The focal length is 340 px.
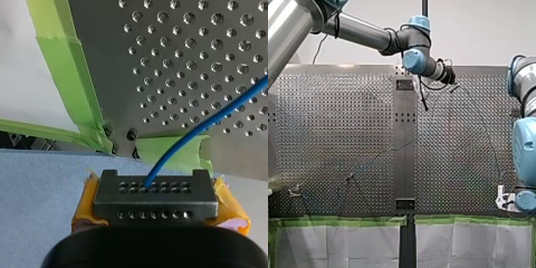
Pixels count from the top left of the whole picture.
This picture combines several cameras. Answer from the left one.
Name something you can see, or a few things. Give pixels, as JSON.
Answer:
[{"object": "blue cable", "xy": [246, 95]}]

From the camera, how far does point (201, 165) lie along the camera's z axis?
13.97 inches

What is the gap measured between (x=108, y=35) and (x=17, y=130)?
22.8 centimetres

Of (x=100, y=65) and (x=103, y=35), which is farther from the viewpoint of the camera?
(x=100, y=65)

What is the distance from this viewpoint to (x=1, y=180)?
1.549 feet

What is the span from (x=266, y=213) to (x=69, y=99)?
264mm

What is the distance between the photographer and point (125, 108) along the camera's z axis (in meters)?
0.339

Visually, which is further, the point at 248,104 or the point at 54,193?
the point at 54,193

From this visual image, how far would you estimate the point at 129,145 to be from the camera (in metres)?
0.381

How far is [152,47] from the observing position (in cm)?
27.3

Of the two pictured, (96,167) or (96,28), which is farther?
(96,167)

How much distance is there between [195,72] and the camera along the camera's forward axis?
0.276 metres

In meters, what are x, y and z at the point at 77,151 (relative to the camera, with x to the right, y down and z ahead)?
(-0.071, 0.022, 0.430)

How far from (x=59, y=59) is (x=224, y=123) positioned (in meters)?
0.164

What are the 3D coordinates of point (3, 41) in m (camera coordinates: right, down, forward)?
(-0.124, -0.088, 0.332)

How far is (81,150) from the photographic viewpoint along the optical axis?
43.7cm

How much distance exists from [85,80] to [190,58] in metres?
0.111

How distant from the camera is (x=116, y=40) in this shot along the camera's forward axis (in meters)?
0.281
